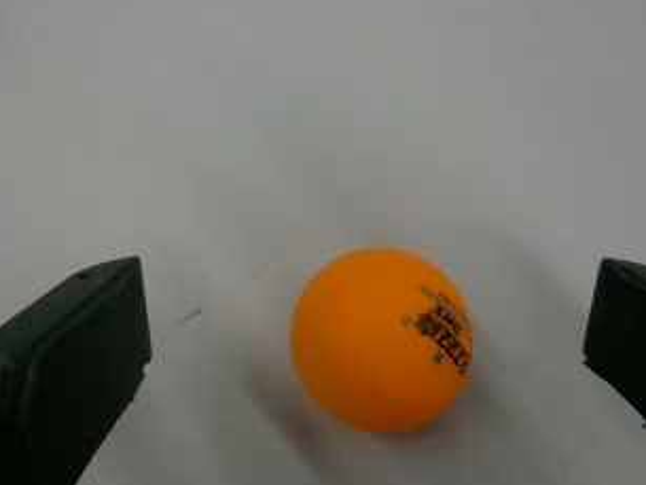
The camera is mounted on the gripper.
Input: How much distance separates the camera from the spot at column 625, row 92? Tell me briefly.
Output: The camera is 16.2 centimeters from the spot at column 625, row 92.
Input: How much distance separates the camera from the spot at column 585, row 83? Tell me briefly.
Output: The camera is 16.2 centimeters from the spot at column 585, row 83.
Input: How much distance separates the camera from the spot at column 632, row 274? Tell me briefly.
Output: The camera is 7.9 centimeters from the spot at column 632, row 274.
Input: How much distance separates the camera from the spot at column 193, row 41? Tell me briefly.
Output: The camera is 15.6 centimeters from the spot at column 193, row 41.
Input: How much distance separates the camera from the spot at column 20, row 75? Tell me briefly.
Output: The camera is 14.7 centimeters from the spot at column 20, row 75.
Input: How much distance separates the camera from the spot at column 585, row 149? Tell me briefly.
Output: The camera is 15.1 centimeters from the spot at column 585, row 149.
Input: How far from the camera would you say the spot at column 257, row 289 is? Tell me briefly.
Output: About 12.6 centimeters.
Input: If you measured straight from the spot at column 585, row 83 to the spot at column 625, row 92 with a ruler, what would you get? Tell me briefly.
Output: roughly 1.5 centimeters
